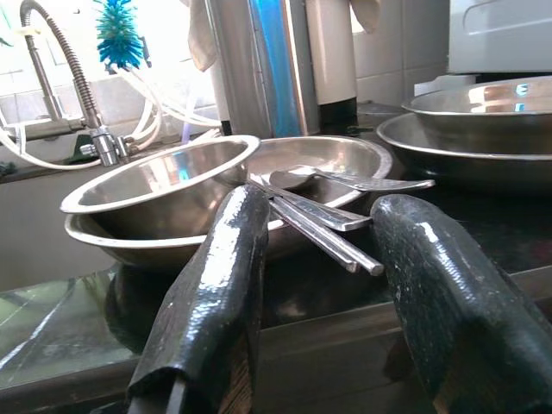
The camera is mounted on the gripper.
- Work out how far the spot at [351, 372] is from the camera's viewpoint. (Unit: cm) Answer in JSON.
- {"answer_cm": 14.0}
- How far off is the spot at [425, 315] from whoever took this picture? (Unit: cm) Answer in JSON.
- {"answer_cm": 6.6}
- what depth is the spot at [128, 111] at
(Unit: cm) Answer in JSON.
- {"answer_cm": 59.7}
